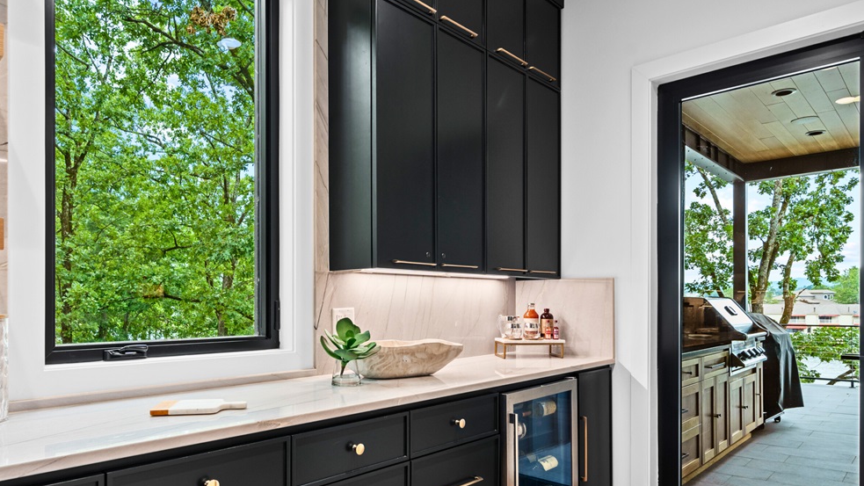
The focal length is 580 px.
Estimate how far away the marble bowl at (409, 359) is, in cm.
219.5
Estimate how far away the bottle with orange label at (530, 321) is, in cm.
309.6
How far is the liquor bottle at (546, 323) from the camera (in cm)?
314.3
